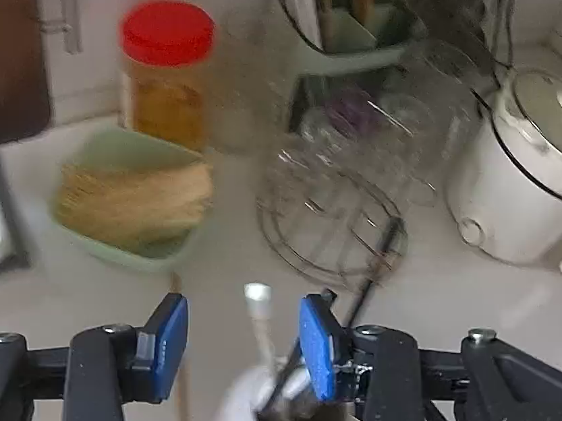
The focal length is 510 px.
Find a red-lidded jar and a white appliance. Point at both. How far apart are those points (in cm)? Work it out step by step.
Red-lidded jar: at (164, 34), depth ≈ 45.7 cm
White appliance: at (540, 162), depth ≈ 46.3 cm
Offset across the image ≈ 40.0 cm
Depth offset = 46.3 - 45.7 = 0.6 cm
Straight-line distance = sqrt(offset across the image^2 + depth offset^2) = sqrt(40.0^2 + 0.6^2) = 40.0 cm
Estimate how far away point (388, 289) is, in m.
0.524
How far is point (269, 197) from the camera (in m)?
0.571
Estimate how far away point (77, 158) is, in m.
0.474
